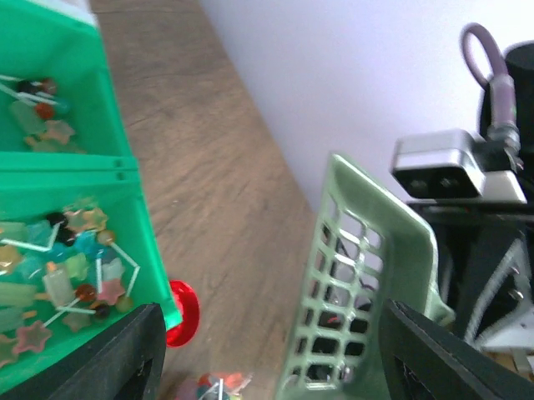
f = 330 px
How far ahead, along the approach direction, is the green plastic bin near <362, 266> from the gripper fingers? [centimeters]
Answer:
5.3 cm
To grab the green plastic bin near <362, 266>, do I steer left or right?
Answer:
right
